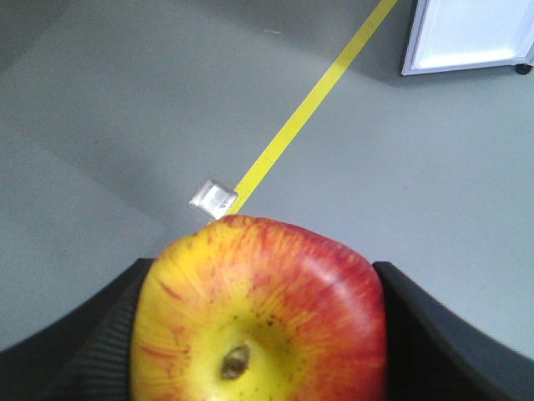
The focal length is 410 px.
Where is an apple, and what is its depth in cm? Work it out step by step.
Position in the image: (259, 309)
Endpoints: (138, 308), (383, 308)
Apparent size = 383 - 138 = 245 px
Actual size ≈ 6.1 cm
Depth = focal length · actual size / apparent size = 410 · 6.1 / 245 = 10.2 cm
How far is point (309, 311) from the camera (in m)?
0.097
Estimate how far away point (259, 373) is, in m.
0.099
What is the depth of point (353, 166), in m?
1.247
